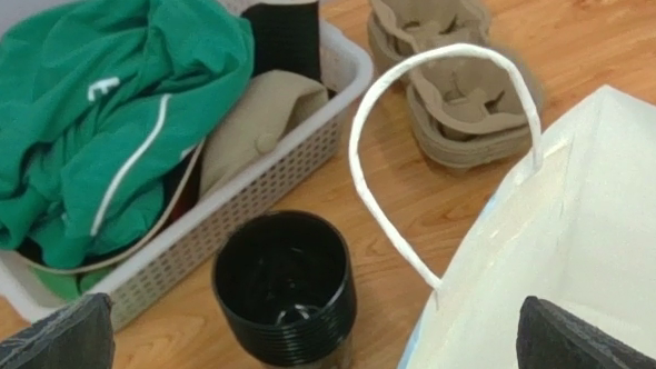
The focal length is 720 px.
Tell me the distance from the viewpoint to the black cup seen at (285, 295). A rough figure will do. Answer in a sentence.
In camera coordinates, the black cup seen at (285, 295) has a depth of 21 inches.
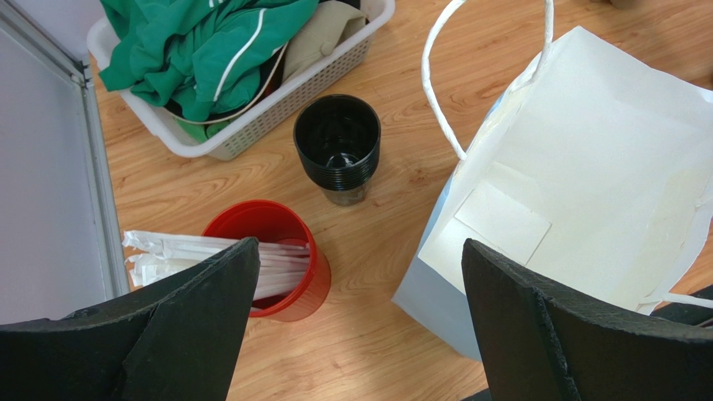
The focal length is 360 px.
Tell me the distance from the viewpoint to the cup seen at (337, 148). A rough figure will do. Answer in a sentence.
In camera coordinates, the cup seen at (337, 148) has a depth of 17 inches.
